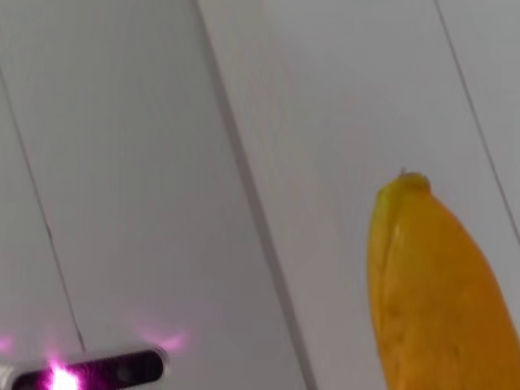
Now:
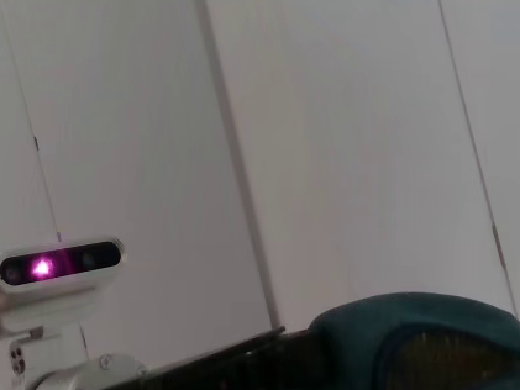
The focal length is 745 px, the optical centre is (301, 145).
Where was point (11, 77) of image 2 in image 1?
[21, 169]
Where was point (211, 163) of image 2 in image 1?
[238, 242]
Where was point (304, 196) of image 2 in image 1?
[336, 279]
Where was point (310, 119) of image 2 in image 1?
[333, 196]
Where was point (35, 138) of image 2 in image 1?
[49, 232]
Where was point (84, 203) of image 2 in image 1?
[105, 296]
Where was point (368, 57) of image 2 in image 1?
[386, 129]
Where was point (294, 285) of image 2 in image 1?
[336, 375]
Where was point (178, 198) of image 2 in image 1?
[205, 283]
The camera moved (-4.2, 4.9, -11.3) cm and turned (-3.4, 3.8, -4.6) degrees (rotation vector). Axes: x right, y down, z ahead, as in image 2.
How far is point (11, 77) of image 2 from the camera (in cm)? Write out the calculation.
In image 1: (21, 169)
Lens distortion: small
Without the rotation = (21, 169) rotated by (3.4, -3.8, 4.6) degrees = (-36, 100)
Parallax in x = -36 - 11 = -47 px
Pixels from centre = -36 - 301 = -337 px
Depth = (focal length * move right - pixels from centre * move ahead) / parallax = (745 * (-4.2) - (-337) * (-11.3)) / (-47) = (-3129 - 3808.1) / (-47) = -6937.1 / (-47) = 147.6 cm
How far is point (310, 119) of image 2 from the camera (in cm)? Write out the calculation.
In image 1: (333, 196)
Lens distortion: small
Without the rotation = (333, 196) rotated by (3.4, -3.8, 4.6) degrees = (281, 152)
Parallax in y = 152 - 119 = 33 px
Pixels from centre = 152 - 145 = 7 px
Depth = (focal length * move down - pixels from centre * move ahead) / parallax = (745 * 4.9 - 7 * (-11.3)) / 33 = (3650.5 - (-79.1)) / 33 = 3729.6 / 33 = 113.0 cm
